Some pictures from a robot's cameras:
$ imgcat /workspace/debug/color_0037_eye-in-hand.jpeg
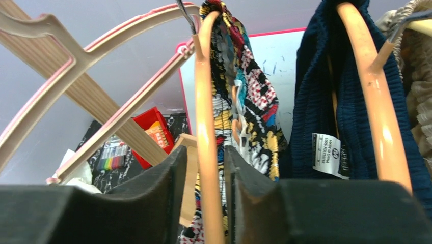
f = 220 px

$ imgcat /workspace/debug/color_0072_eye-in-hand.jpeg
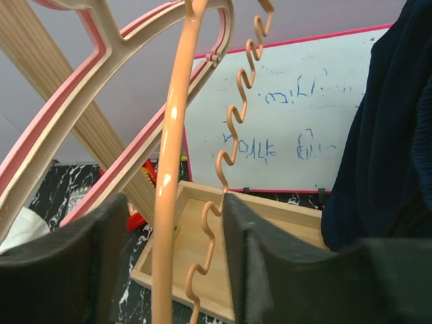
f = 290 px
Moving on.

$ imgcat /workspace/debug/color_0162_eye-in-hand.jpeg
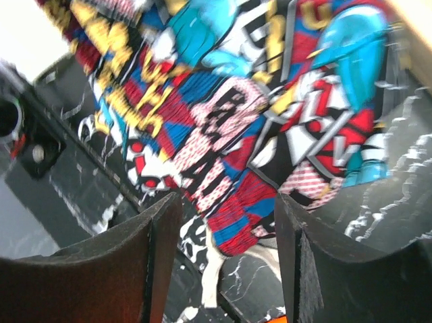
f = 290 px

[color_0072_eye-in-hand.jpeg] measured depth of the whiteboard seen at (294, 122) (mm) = 587
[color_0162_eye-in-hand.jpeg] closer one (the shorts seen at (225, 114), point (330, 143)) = point (330, 143)
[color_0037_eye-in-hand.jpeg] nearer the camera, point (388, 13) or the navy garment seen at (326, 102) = point (388, 13)
